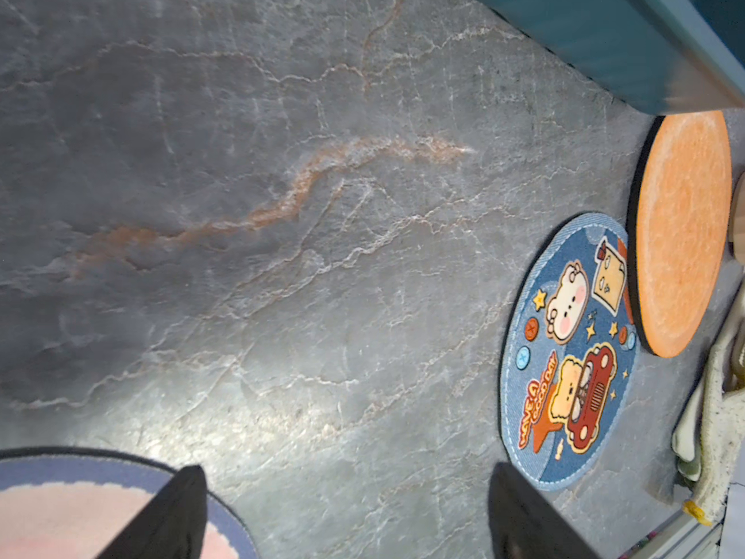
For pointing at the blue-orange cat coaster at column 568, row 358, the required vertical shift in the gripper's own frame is down.
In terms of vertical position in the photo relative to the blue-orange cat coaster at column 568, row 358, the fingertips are further down.
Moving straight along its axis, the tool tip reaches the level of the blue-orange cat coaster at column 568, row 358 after 5.7 in.
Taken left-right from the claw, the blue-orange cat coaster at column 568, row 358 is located 6.2 in right.
